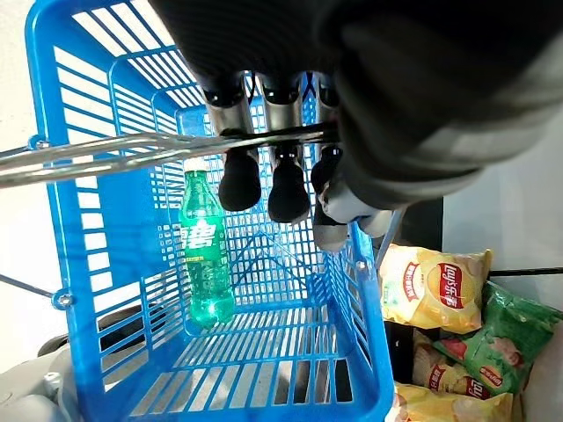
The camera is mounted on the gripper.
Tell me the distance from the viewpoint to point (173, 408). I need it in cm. That's 26.3cm.
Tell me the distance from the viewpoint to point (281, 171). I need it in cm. That's 13.2cm.
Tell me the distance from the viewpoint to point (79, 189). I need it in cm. That's 25.7cm.
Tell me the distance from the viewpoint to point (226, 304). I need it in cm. That's 37.8cm.
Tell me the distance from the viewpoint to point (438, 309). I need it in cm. That's 50.0cm.
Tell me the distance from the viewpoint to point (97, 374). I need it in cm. That's 24.6cm.
